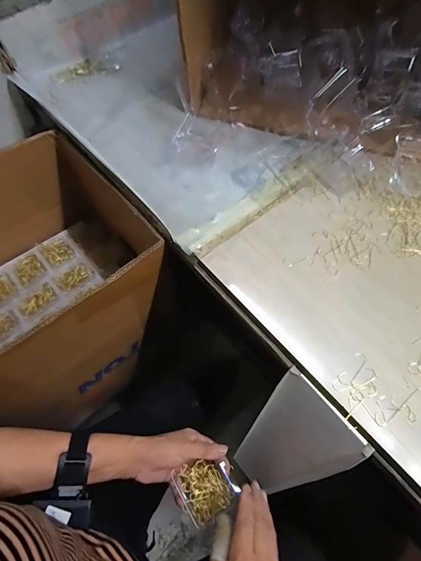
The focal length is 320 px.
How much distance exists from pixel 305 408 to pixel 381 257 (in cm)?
22.7

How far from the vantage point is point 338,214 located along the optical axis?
47.6cm

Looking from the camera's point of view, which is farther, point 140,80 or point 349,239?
point 140,80

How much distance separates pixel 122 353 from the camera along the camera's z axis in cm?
64.4

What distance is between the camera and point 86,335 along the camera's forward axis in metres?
0.495

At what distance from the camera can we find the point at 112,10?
24.80 inches

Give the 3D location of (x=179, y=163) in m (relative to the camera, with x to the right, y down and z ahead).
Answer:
(-0.048, -0.181, 0.511)

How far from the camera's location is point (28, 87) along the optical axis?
60.4 cm

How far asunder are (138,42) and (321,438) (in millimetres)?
778

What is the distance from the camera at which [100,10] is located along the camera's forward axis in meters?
0.615

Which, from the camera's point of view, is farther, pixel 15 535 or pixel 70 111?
pixel 70 111

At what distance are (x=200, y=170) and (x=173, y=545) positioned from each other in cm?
98.0

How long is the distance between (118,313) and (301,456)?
0.328m

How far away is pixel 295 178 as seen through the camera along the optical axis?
510 millimetres

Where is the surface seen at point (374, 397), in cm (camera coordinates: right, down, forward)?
(18.1, 12.9, 35.1)

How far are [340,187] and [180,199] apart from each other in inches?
9.69

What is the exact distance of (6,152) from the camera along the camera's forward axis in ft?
1.737

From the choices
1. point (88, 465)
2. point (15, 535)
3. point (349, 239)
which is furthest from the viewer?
point (349, 239)

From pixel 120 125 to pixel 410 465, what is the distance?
24.18 inches

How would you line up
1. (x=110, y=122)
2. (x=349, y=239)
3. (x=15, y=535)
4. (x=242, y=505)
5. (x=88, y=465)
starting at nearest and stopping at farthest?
(x=15, y=535) < (x=242, y=505) < (x=88, y=465) < (x=349, y=239) < (x=110, y=122)

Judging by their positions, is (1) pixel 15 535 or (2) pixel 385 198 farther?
(2) pixel 385 198

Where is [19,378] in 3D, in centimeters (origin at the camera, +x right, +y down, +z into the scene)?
(-26.3, 13.5, 44.5)

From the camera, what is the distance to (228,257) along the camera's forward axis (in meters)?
0.445
